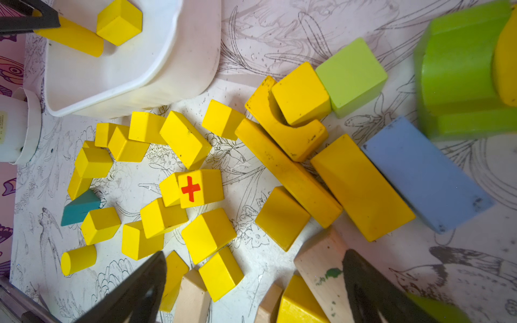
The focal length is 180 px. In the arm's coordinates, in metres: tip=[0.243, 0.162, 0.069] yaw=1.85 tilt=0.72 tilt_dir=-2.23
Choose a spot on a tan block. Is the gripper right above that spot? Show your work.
Tan block: pixel (322, 260)
Where the gripper would land: (277, 242)
Error right in the image ≈ 0.028 m
Error up in the image ≈ -0.006 m
Image right, in the arm's axes = (cos(yaw), sin(yaw)) = (cos(1.85), sin(1.85)) = (-0.276, 0.961)
Image up, in the arm's axes = (-sin(yaw), cos(yaw)) = (-0.961, -0.276)
Move = error right × image right + error up × image up = 0.028 × (-0.276, 0.961) + (-0.006) × (-0.961, -0.276) = (-0.002, 0.029) m
New position = tip + move = (0.243, 0.162) + (-0.002, 0.029) = (0.241, 0.191) m
Length of the move = √((-0.002)² + 0.029²) = 0.029 m
Lined up (within 0.02 m)? 0.029 ≥ 0.02, so no
